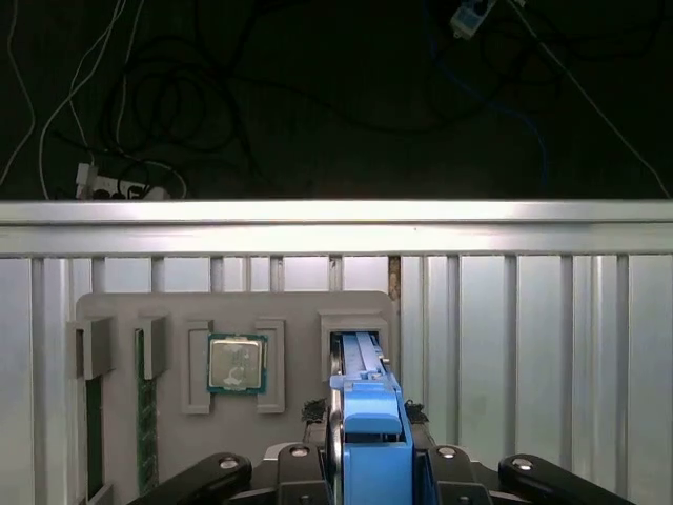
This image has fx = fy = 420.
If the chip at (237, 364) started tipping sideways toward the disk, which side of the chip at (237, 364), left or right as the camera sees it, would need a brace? right
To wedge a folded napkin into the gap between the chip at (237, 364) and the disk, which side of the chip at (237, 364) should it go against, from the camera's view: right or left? right
